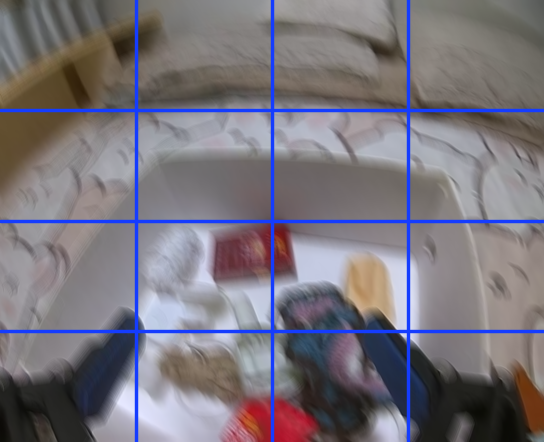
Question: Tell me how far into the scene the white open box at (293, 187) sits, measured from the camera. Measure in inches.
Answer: 10 in.

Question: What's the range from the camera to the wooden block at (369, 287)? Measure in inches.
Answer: Roughly 9 in.

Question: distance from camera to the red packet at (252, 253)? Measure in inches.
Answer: Depth: 11 in.

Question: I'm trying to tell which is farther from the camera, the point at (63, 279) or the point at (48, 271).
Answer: The point at (48, 271) is further away.

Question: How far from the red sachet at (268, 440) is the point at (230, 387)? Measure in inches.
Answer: Roughly 2 in in a straight line.

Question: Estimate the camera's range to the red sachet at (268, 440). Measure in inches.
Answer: The red sachet at (268, 440) sits about 6 in away.

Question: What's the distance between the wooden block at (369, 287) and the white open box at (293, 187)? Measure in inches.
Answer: Roughly 5 in in a straight line.

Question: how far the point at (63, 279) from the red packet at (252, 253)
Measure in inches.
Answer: Somewhere around 8 in.

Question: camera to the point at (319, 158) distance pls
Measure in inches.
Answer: Around 9 in.

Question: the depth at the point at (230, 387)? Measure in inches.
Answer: Around 7 in.

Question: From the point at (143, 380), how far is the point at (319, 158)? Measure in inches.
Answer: Estimated: 10 in.

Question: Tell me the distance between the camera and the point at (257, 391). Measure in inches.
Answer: Roughly 6 in.

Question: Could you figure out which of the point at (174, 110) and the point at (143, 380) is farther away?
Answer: The point at (174, 110).

